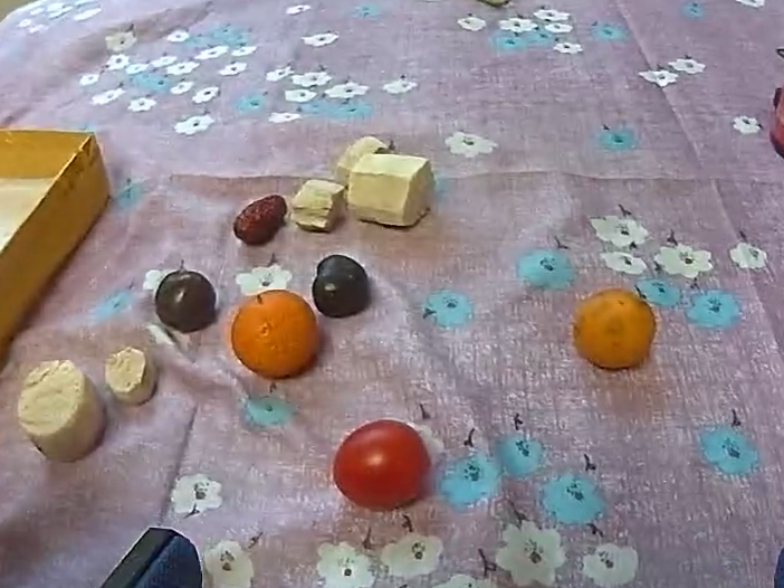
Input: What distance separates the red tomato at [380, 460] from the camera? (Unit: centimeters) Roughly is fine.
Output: 22cm.
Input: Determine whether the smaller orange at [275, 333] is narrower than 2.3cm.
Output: No.
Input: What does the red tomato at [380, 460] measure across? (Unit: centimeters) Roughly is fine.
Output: 3cm.
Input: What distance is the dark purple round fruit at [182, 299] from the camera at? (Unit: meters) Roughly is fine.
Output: 0.27m.
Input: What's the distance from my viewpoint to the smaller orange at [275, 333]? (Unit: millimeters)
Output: 253mm.
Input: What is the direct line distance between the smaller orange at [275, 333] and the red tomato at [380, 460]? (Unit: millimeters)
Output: 71mm.
